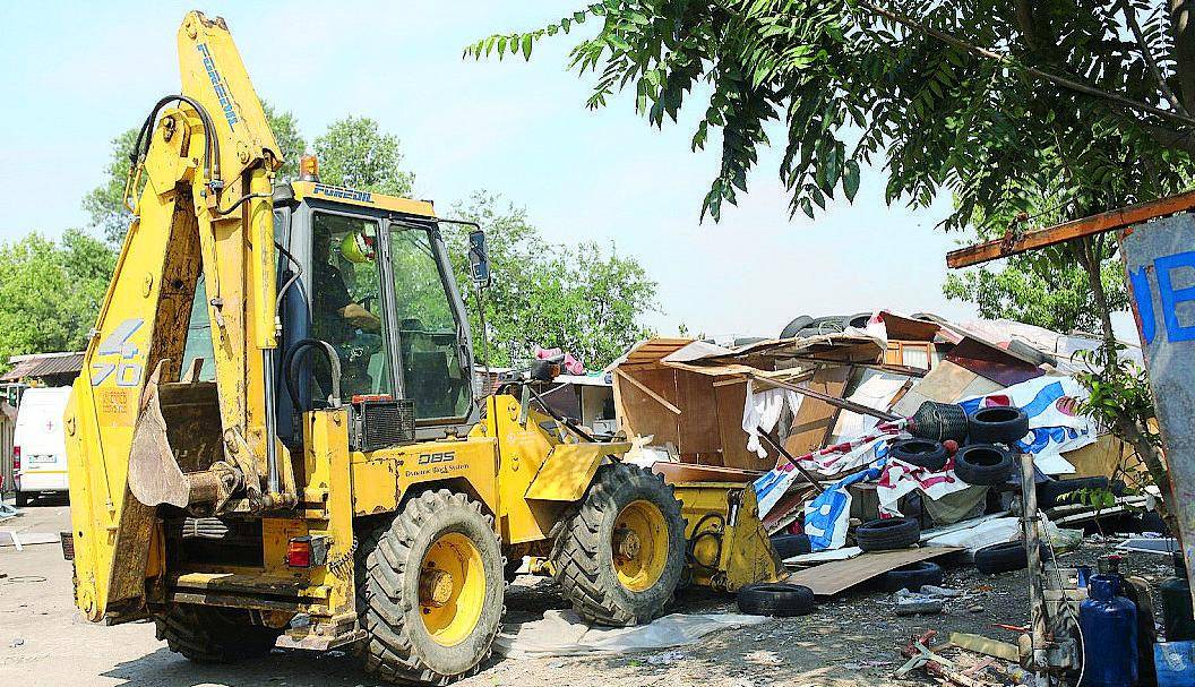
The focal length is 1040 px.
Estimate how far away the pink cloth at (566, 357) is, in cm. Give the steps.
Edges: (535, 348), (586, 371)
Physical span ≈ 43.4 cm
Apparent span = sqrt((586 - 535)^2 + (371 - 348)^2) = 56 px
Depth = focal length * physical span / apparent span = 1040 * 43.4 / 56 = 806.0 cm
